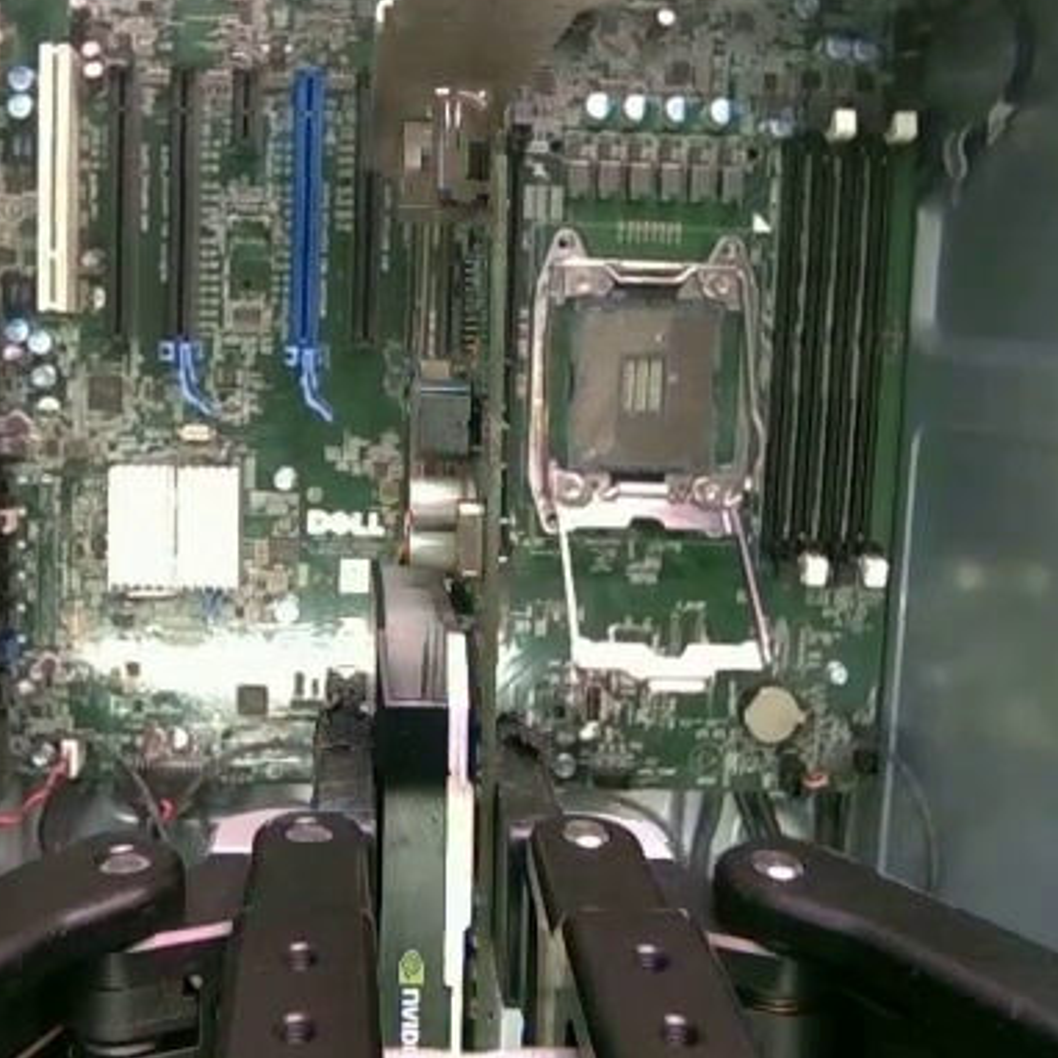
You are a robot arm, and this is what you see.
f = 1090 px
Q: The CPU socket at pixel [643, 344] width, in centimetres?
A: 7.7 centimetres
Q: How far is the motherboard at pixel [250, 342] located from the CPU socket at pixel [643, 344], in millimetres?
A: 133 millimetres
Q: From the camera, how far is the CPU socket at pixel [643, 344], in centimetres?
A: 37.0 centimetres
